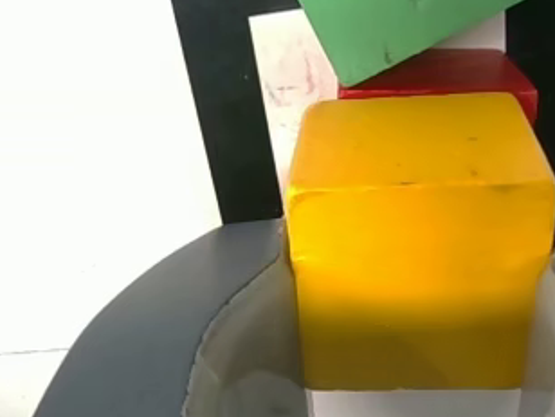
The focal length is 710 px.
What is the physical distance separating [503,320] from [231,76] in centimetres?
10.4

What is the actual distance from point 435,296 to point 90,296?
13.8 cm

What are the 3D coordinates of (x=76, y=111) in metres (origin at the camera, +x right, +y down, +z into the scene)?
(-0.053, -0.025, 0.193)

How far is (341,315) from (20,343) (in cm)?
15.2

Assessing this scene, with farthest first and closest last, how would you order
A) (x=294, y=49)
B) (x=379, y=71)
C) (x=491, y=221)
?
(x=294, y=49)
(x=379, y=71)
(x=491, y=221)

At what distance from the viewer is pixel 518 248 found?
10.2cm

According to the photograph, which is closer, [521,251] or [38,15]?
[521,251]

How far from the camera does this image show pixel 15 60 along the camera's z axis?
18.9 centimetres

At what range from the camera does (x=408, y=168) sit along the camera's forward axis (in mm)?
107

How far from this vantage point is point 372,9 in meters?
0.136

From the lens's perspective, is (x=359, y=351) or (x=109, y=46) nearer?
(x=359, y=351)

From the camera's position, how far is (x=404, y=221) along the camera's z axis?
104 millimetres

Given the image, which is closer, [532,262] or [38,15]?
[532,262]

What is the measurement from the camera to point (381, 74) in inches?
6.03

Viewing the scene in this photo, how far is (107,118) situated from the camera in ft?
0.633

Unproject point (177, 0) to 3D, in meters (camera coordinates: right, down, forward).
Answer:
(-0.024, -0.050, 0.179)

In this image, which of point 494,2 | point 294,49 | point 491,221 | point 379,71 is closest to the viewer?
point 491,221

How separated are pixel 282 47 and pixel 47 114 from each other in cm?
6.6

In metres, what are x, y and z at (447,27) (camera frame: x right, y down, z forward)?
(0.032, -0.034, 0.136)

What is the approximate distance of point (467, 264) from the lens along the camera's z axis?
104 millimetres

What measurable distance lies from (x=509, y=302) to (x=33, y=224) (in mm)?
149

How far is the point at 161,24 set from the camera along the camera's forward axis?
0.595ft

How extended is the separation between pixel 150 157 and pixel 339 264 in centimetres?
10.1
